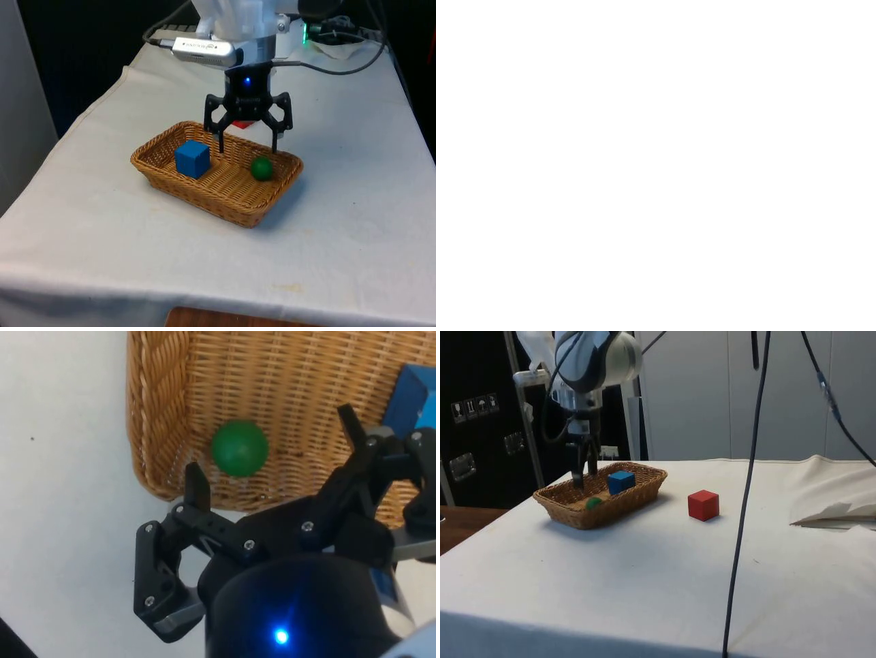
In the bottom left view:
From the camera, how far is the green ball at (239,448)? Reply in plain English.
About 12.1 inches from the camera.
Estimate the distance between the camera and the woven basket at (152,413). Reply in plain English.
Around 10.9 inches.
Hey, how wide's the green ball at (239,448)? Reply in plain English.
My estimate is 1.8 inches.
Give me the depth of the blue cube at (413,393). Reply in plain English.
10.7 inches.
